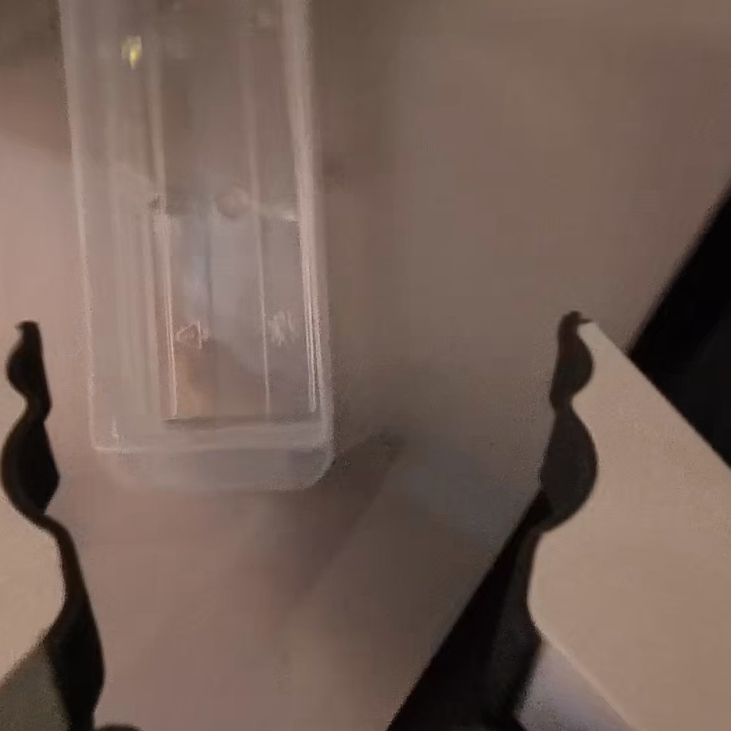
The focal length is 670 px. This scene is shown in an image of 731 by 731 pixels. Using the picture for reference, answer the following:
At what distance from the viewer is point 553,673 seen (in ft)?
0.22

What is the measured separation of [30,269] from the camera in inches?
7.57

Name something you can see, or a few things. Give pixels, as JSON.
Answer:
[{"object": "clear plastic drawer", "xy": [191, 143]}]

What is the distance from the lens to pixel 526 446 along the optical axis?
189 mm

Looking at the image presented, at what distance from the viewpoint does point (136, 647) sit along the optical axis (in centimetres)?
19.2

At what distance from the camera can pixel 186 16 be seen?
0.19 meters

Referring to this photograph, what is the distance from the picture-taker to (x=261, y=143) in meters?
0.19

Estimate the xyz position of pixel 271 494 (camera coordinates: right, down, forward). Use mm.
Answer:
(-28, 37, 191)

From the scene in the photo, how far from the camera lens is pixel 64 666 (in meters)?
0.07

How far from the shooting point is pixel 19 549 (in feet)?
0.24
